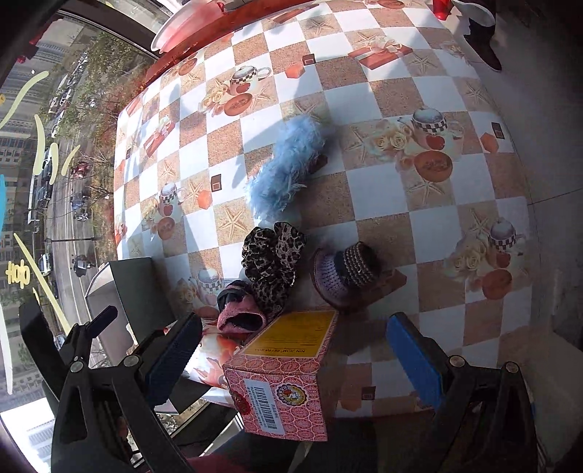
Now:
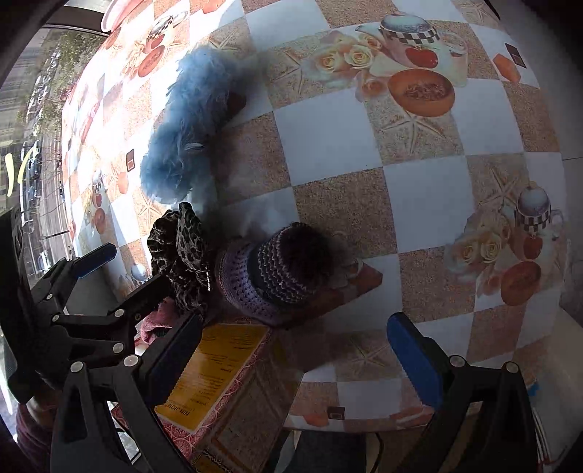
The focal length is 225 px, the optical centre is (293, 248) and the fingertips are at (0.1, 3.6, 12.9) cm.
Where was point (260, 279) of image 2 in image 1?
[345, 271]
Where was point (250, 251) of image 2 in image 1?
[333, 257]
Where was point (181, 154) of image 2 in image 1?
[290, 189]
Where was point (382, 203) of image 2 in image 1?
[407, 233]
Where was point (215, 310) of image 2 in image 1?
[288, 302]
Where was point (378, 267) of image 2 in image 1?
[404, 272]
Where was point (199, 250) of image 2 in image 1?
[299, 253]
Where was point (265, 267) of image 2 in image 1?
[350, 263]
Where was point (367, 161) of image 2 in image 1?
[400, 208]
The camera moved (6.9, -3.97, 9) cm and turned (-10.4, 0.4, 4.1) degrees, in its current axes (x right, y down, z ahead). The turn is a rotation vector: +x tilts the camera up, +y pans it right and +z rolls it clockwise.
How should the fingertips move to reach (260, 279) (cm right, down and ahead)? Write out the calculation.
In image 1: (345, 271)
Lens distortion: small
Without the rotation = (345, 271) rotated by (10.4, -0.4, -4.1) degrees = (343, 226)
Shift in x = 343 - 260 = 83 px
Pixels from centre = 343 - 293 = 50 px
Depth = (focal length · move right - pixels from centre · move ahead) / shift = (225 · 6.9 - 50 · 9) / 83 = (1552.5 - 450) / 83 = 1102.5 / 83 = 13.3 cm
Right of the camera = (x - centre x) · depth / focal length = (260 - 293) · 13.3 / 225 = -2.0 cm
Down from the camera = (y - centre y) · depth / focal length = (279 - 248) · 13.3 / 225 = 1.8 cm
From the fingertips = (right, down, depth) - fingertips = (-2.0, 1.8, 13.3) - (0.1, 3.6, 12.9) = (-2.1, -1.8, 0.4) cm
Between the fingers? maybe
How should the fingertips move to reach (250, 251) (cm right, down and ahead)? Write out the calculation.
In image 1: (333, 257)
Lens distortion: small
Without the rotation = (333, 257) rotated by (10.4, -0.4, -4.1) degrees = (331, 213)
Shift in x = 331 - 250 = 81 px
Pixels from centre = 331 - 293 = 38 px
Depth = (focal length · move right - pixels from centre · move ahead) / shift = (225 · 6.9 - 38 · 9) / 81 = (1552.5 - 342) / 81 = 1210.5 / 81 = 14.9 cm
Right of the camera = (x - centre x) · depth / focal length = (250 - 293) · 14.9 / 225 = -2.8 cm
Down from the camera = (y - centre y) · depth / focal length = (251 - 248) · 14.9 / 225 = 0.2 cm
From the fingertips = (right, down, depth) - fingertips = (-2.8, 0.2, 14.9) - (0.1, 3.6, 12.9) = (-2.9, -3.4, 2.0) cm
Between the fingers? no
